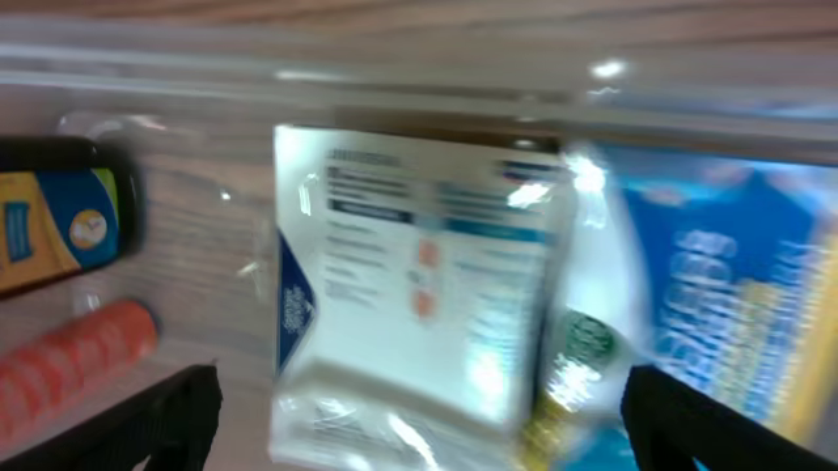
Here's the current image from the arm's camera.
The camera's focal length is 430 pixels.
**With the yellow label held still, would the gripper need to move right to line up with it?**
Nope

**If the yellow label were picked up and set down at the white box seen at (419, 288), which way would it have moved across the image: left or right?**
Right

**Which side of the white box seen at (419, 288) is the red bottle on in the image, left or right?**
Left

